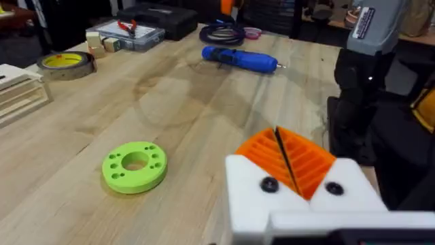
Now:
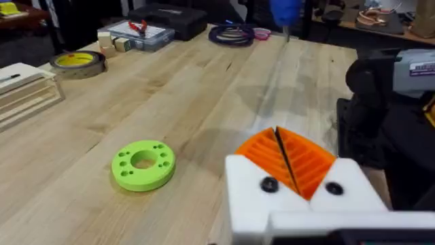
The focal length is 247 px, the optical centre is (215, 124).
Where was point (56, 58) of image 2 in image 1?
[44, 59]
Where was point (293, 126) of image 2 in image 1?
[285, 124]
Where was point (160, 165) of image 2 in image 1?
[151, 167]
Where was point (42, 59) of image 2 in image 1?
[29, 60]
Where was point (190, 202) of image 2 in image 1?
[183, 203]
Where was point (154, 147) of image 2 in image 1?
[146, 148]
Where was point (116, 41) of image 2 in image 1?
[105, 41]
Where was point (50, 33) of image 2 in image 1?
[37, 34]
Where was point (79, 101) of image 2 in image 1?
[67, 102]
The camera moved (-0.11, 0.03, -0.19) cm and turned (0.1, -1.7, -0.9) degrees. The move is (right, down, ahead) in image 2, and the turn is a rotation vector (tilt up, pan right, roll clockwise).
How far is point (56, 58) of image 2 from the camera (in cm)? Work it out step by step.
Same point in image 1: (44, 59)
Lens distortion: small
With the camera's turn undone = (44, 59) rotated by (-0.1, 1.7, 0.9) degrees = (56, 58)
Parallax in x = 56 - 56 = 0 px, too small to triangulate
Depth ≈ 59.4 cm
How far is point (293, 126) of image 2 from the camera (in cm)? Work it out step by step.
Same point in image 1: (285, 124)
Lens distortion: small
With the camera's turn undone = (285, 124) rotated by (-0.1, 1.7, 0.9) degrees = (293, 126)
Parallax in x = 293 - 293 = 0 px, too small to triangulate
Depth ≈ 47.6 cm
